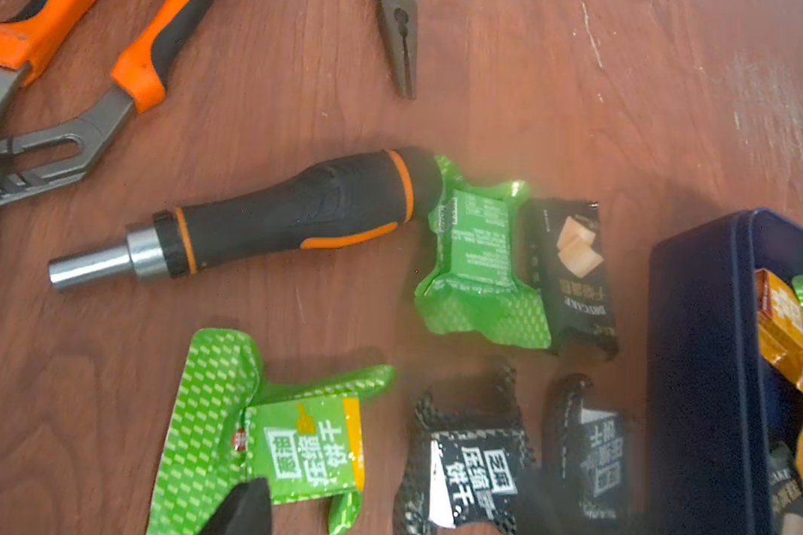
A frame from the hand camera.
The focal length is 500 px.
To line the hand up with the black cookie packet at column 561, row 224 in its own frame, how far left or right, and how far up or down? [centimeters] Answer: Right: 9 centimetres and down: 4 centimetres.
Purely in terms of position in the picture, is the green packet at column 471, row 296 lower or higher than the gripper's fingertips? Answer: Higher.
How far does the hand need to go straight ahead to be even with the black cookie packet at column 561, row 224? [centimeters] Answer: 17 centimetres.
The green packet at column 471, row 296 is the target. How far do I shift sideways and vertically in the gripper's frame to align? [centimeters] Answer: Right: 3 centimetres and down: 5 centimetres.
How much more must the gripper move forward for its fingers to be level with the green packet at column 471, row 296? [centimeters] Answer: 12 centimetres.
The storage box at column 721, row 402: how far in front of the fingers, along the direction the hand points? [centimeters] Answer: 11 centimetres.
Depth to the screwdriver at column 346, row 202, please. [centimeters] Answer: 20 centimetres.
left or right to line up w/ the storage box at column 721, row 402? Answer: Right.
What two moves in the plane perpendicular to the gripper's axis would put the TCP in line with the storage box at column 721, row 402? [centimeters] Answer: Right: 15 centimetres and down: 10 centimetres.
